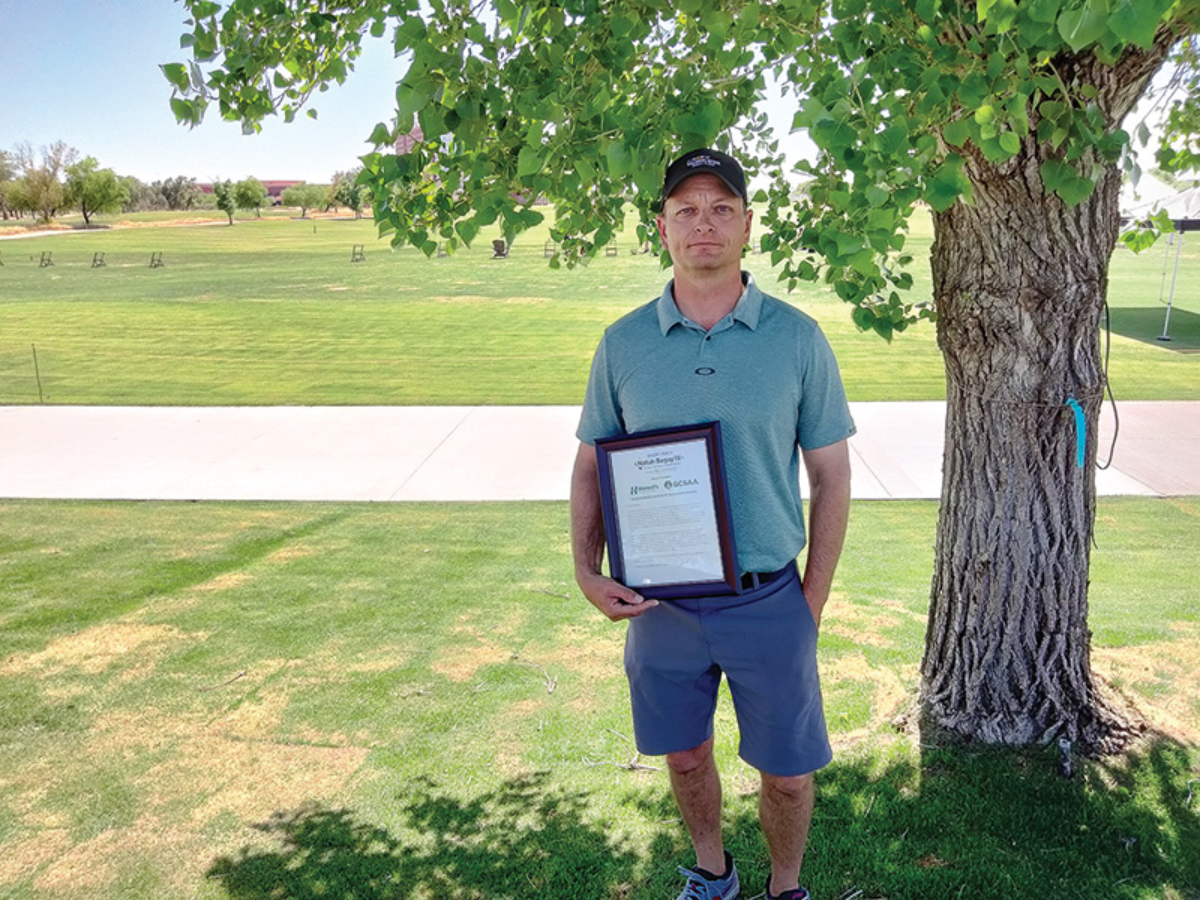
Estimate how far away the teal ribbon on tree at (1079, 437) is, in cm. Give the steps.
Opposite edges: (1070, 397), (1083, 467)
Actual size ≈ 24.2 cm
Size in the image = √((1083 − 1070)² + (467 − 397)²) = 71 px
Focal length ≈ 1010 px
Depth = focal length × actual size / size in the image = 1010 × 24.2 / 71 = 344.3 cm
